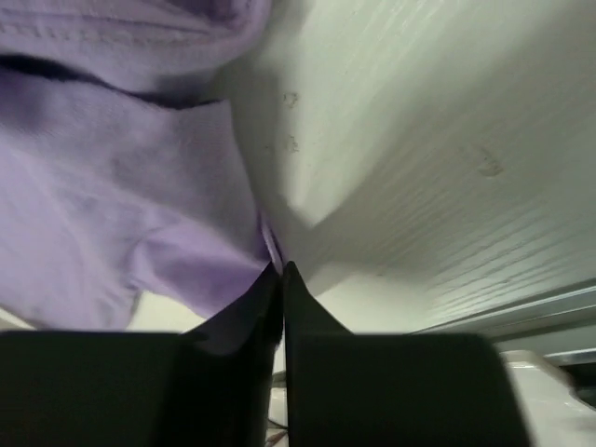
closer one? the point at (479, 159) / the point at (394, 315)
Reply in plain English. The point at (479, 159), I think.
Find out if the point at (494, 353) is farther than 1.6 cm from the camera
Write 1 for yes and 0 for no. 1
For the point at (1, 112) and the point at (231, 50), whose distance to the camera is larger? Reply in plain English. The point at (1, 112) is the more distant one.
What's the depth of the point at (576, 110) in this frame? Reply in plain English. The camera is 7.5 cm from the point at (576, 110).
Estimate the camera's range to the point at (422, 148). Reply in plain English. The depth is 9.4 cm.
